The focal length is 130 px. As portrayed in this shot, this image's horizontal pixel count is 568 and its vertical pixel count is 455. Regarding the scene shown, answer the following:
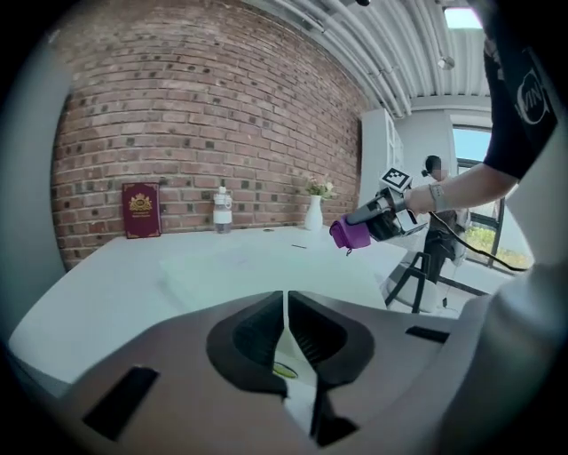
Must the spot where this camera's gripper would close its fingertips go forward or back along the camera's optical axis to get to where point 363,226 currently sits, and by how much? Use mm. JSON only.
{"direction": "forward", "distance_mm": 195}

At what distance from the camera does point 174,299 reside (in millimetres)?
185

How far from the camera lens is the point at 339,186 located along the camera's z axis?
3.703 ft

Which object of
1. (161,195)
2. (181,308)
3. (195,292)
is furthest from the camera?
(161,195)

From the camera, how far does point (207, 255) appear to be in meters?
0.369

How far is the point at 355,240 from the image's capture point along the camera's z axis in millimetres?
301

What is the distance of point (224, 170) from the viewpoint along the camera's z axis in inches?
23.23

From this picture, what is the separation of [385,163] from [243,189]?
1.249m

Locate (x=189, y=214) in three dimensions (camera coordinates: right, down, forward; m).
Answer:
(-0.433, -0.055, 0.543)

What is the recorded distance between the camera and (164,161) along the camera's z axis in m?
0.430

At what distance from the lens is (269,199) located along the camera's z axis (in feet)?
2.512

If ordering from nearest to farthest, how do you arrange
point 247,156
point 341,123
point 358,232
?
point 358,232, point 247,156, point 341,123

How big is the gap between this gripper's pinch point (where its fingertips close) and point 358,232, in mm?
264

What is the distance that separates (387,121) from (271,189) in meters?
1.356

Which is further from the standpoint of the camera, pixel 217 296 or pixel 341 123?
pixel 341 123

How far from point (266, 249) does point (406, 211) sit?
1.368ft

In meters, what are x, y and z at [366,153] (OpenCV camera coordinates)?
(0.821, -0.732, 1.121)

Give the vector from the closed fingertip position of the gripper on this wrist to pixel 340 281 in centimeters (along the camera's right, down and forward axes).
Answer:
(12.4, 7.4, 17.8)

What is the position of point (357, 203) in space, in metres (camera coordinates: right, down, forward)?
(0.820, -0.253, 1.380)

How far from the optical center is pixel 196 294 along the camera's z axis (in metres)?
0.211

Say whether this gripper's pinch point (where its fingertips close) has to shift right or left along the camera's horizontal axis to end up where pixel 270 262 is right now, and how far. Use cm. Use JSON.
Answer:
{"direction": "left", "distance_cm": 4.6}

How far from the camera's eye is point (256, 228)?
73.2 cm

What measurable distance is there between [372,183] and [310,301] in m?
1.408

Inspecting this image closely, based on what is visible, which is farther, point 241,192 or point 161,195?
point 241,192

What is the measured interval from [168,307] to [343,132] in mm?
1512

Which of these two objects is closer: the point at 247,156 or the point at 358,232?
the point at 358,232

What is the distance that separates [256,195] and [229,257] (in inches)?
16.96
